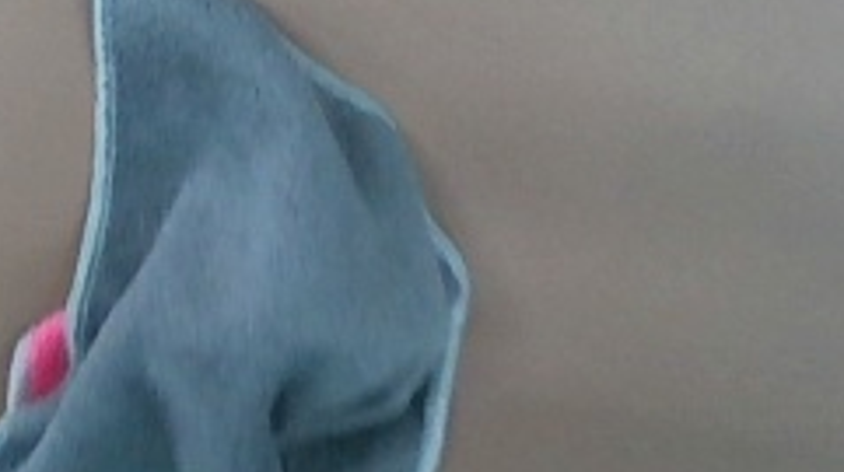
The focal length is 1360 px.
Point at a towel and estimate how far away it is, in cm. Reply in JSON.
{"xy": [260, 323], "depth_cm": 33.6}
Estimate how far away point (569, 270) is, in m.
0.398
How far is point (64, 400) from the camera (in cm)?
37.6
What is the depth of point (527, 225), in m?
0.395
